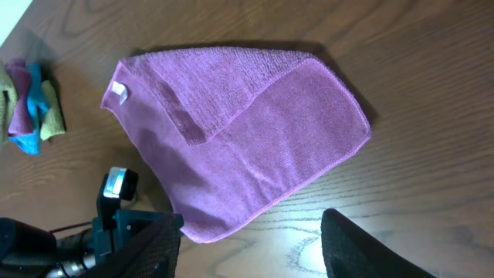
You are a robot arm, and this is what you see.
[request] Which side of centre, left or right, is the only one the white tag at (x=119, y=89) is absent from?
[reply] Right
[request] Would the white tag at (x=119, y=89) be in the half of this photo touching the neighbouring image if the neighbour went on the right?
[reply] No
